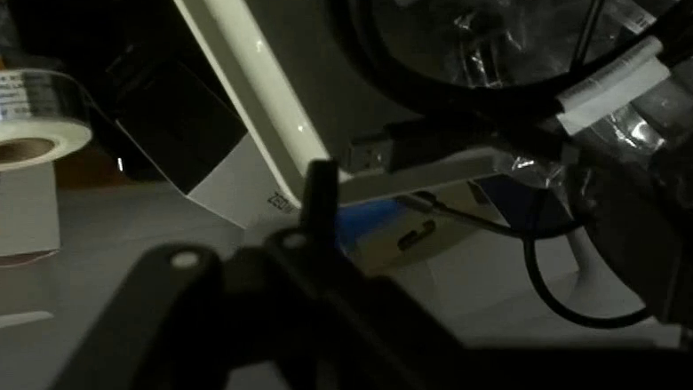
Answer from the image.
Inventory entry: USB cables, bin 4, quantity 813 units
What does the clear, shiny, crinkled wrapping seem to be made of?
It seems to be made of thin plastic.
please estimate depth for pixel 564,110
about 23.3 centimeters
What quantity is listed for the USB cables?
813 units
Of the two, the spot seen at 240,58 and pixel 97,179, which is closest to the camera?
the spot seen at 240,58
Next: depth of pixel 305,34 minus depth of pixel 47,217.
about -12.7 centimeters
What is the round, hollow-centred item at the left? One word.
Tape
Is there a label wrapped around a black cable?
Yes, a white one.
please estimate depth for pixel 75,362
about 9.0 centimeters
